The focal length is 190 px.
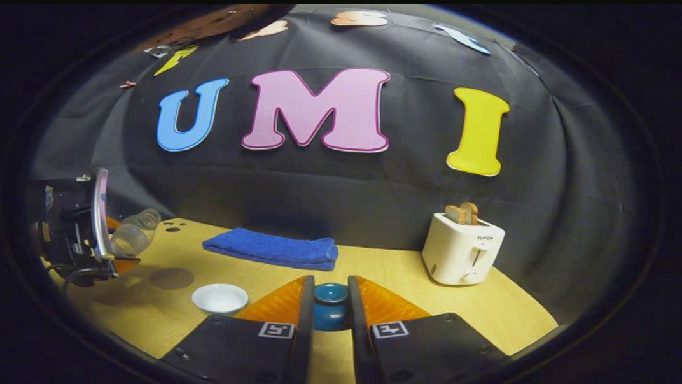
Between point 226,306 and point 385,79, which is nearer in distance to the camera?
point 226,306

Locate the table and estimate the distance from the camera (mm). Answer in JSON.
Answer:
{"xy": [404, 269], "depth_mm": 402}

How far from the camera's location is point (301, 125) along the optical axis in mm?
450

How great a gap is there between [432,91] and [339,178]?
1.273 ft

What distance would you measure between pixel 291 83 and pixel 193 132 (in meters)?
0.366

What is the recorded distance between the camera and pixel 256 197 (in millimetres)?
519

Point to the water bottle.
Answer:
(135, 232)

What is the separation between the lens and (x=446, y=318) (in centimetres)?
5.8

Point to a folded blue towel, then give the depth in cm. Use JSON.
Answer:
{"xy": [271, 249], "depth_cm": 44.0}

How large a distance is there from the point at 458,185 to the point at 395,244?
26.4cm

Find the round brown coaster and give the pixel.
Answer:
(171,278)

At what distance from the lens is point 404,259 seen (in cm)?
45.8

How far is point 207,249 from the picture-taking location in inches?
15.38

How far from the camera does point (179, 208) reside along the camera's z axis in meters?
0.565

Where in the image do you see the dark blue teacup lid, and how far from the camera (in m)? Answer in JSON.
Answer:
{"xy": [330, 304], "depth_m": 0.103}

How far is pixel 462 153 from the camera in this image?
42.6 centimetres

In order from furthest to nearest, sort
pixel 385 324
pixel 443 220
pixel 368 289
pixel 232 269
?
pixel 443 220
pixel 232 269
pixel 368 289
pixel 385 324

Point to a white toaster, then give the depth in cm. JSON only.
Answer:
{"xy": [462, 248], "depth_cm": 28.4}

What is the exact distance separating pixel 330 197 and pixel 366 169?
0.121 m

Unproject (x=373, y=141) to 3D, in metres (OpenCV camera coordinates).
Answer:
(0.080, -0.140, 0.448)

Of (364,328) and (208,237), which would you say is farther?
(208,237)

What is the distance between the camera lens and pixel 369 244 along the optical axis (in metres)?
0.532

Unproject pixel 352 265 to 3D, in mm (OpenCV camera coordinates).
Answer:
(28, 192, 417)
